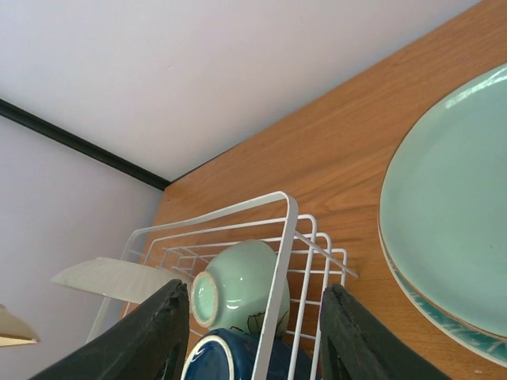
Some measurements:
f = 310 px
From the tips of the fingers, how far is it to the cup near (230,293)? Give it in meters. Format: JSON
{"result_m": 0.208}
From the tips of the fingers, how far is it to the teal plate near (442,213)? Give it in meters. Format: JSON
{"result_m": 0.205}
